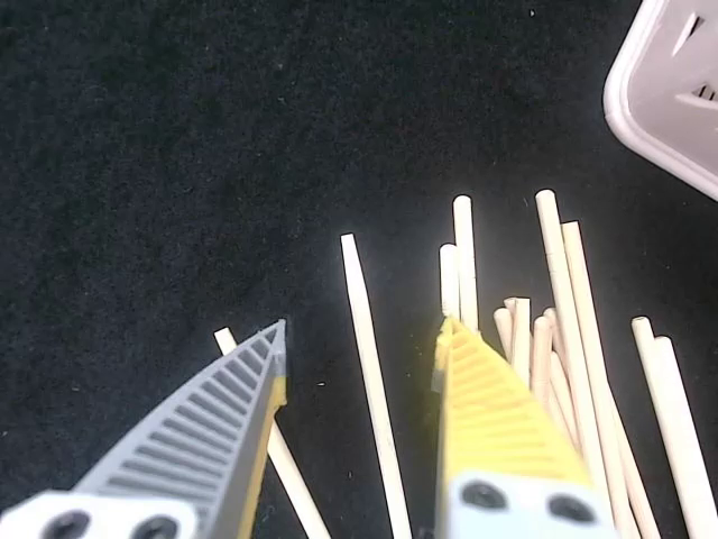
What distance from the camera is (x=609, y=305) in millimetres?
175

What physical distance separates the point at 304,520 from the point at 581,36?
18.3cm

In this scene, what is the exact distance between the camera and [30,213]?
15.1cm

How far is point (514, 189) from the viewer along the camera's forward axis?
171 mm

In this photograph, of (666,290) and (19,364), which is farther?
(666,290)

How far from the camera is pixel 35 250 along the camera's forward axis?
0.15m

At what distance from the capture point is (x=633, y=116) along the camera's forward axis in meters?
0.17

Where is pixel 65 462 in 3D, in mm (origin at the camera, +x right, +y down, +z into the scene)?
(-82, 59, 150)

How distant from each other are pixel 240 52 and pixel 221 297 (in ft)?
0.25

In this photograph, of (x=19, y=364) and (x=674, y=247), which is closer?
(x=19, y=364)

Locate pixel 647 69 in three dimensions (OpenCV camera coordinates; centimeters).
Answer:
(9.4, -6.0, 15.8)

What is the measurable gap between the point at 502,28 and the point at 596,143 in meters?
0.05

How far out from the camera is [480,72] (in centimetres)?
17.0

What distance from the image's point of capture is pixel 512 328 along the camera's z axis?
16.8 cm

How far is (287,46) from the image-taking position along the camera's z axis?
16.2 cm

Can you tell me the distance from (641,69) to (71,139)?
0.583ft

